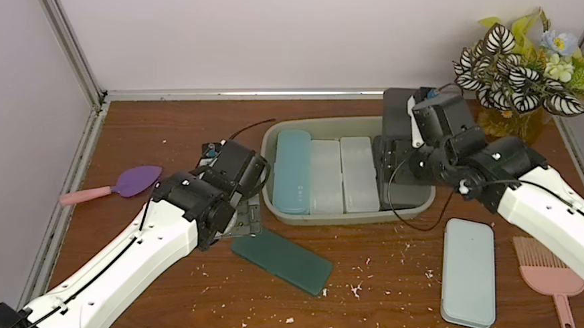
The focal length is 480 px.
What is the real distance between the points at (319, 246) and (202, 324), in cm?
26.4
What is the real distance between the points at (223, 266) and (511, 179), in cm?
59.8
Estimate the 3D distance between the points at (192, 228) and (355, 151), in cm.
60.9
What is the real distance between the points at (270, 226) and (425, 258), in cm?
31.3
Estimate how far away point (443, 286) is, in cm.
89.9
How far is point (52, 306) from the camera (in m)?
0.443
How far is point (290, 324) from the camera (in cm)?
87.3
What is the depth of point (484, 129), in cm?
113.5
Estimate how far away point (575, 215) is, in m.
0.494
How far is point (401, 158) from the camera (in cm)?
73.6
